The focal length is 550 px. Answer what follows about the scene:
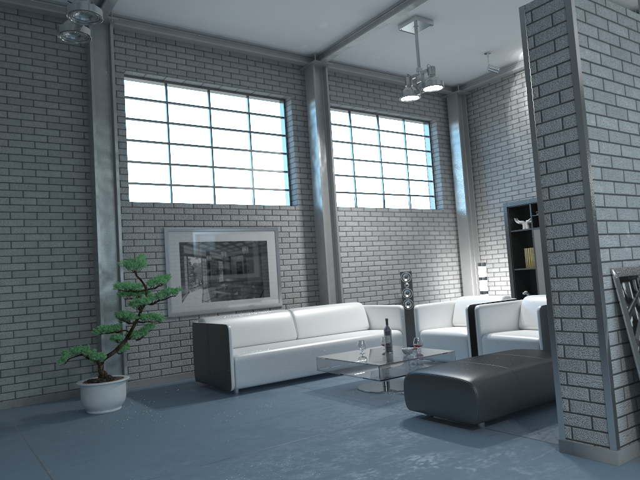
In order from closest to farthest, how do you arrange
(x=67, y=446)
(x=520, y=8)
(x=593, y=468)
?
(x=593, y=468)
(x=520, y=8)
(x=67, y=446)

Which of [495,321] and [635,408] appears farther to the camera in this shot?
[495,321]

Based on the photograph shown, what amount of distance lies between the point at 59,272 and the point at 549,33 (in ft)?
16.1

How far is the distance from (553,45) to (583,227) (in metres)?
1.01

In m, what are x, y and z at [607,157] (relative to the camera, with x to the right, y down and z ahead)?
(1.55, -0.45, 2.99)

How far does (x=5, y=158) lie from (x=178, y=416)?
122 inches

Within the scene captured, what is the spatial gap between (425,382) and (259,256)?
11.7 feet

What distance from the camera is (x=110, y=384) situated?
4744mm

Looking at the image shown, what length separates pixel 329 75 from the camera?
25.8ft

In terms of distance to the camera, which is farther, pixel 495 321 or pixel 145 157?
pixel 145 157

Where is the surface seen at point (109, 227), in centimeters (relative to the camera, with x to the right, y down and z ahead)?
(-217, -13, 573)

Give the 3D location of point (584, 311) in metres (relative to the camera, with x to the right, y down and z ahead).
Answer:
(1.38, 0.37, 2.90)

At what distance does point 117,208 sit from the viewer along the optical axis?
225 inches

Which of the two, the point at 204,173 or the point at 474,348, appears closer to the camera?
the point at 474,348

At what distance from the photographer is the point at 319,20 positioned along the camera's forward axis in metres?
6.41

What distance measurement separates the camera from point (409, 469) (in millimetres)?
2900

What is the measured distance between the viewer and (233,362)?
5.11 meters

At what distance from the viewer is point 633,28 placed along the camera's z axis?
3.32m

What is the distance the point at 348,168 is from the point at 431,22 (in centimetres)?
238

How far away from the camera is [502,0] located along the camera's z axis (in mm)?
6236

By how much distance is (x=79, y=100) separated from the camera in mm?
5881

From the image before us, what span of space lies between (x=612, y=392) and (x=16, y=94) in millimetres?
5732

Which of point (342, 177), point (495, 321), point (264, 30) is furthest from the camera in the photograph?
point (342, 177)
